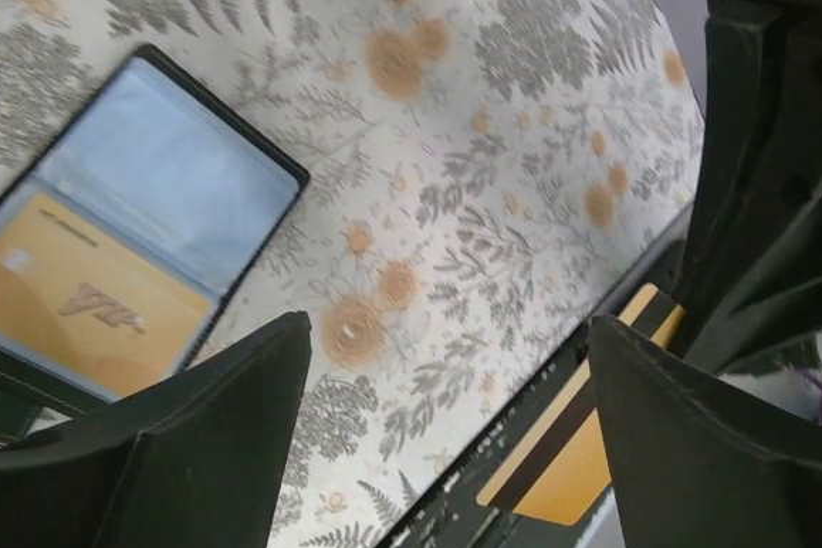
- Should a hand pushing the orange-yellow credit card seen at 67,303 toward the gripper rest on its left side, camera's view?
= yes
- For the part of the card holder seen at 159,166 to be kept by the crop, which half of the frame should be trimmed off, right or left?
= right
